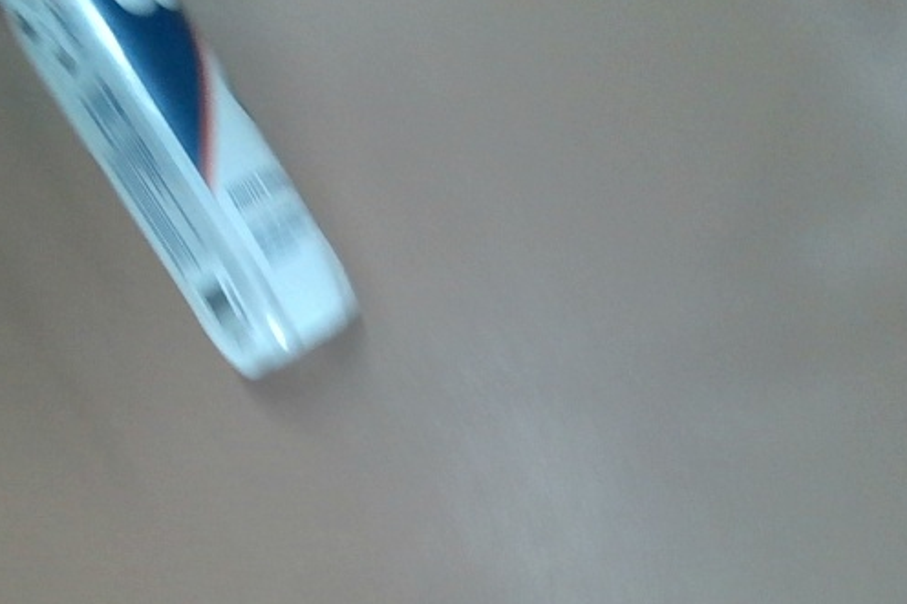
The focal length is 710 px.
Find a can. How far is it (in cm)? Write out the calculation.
Position in the image: (167, 158)
Opposite edges: (108, 175), (233, 96)
Apparent size = √((233 − 108)² + (175 − 96)²) = 148 px
Real size ≈ 7.3 cm
Depth = focal length × real size ÷ apparent size = 710 × 7.3 ÷ 148 = 35.0 cm
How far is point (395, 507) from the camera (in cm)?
41.1
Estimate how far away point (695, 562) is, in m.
0.414
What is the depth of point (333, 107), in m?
0.368
